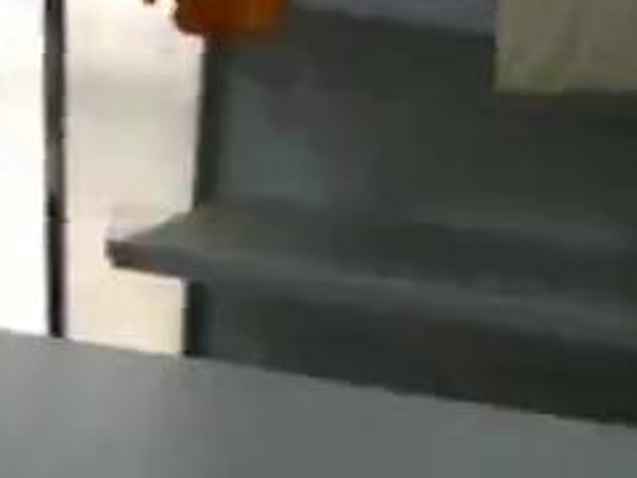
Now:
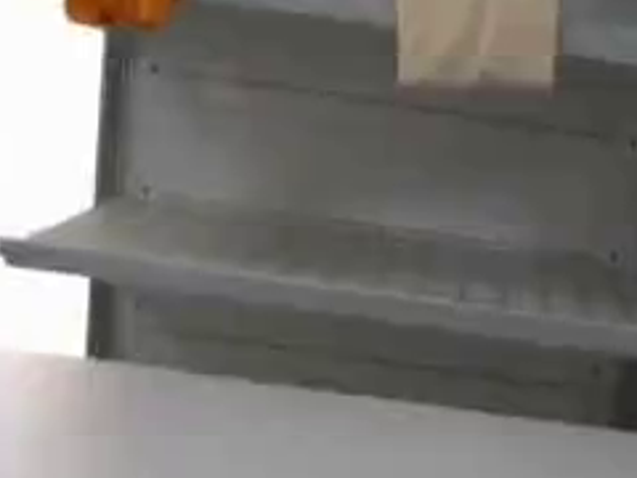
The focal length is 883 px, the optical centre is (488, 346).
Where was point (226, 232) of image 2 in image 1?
[323, 236]
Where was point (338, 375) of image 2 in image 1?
[427, 378]
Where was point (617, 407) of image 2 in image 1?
out of view
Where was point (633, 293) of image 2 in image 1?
out of view
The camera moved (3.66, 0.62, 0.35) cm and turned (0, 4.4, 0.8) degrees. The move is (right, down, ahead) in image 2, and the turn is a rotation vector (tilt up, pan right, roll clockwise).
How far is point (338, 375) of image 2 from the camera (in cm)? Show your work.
Match in image 1: (427, 378)
Lens distortion: small
Without the rotation = (427, 378) rotated by (0, -4.4, -0.8) degrees = (359, 380)
Disparity in x = 359 - 338 = 21 px
Pixels from centre = 359 - 488 = -129 px
Depth = (focal length * move right - pixels from centre * move ahead) / disparity = (883 * 3.66 - (-129) * 0.35) / 21 = (3231.78 - (-45.15)) / 21 = 3276.93 / 21 = 156.0 cm
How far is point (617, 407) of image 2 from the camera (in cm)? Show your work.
Match in image 1: out of view, so can't triangulate
Depth: about 155.0 cm
